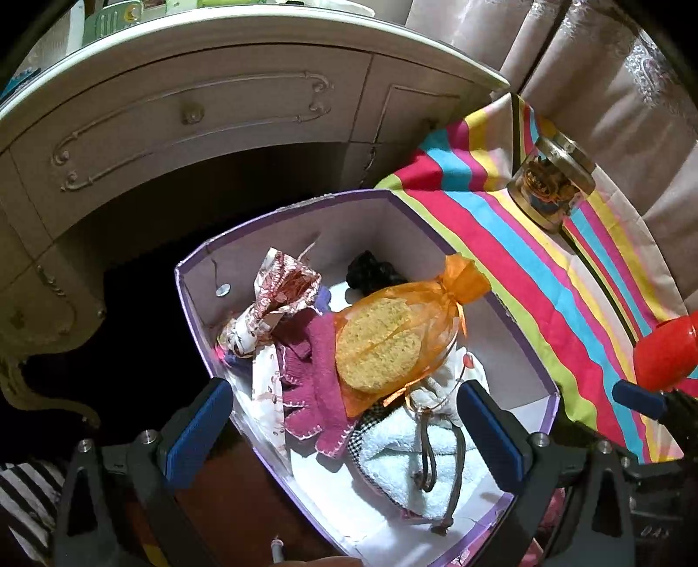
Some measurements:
### In this picture, how far from the camera is the spot at pixel (x=355, y=339)? (in meters) Tell me briefly.
Looks like 0.241 m.

### Where in the image do you see a magenta knit cloth, and how far from the camera (in meters)?
(x=318, y=392), 0.233 m

### How far into the scene is the white dresser seen at (x=196, y=114), counting from the camera? (in meters) Answer in a sentence.
Its depth is about 0.221 m.

### Depth estimate for the striped cloth seen at (x=523, y=244), please. (in meters) Tell me briefly.
Estimated at 0.338 m.

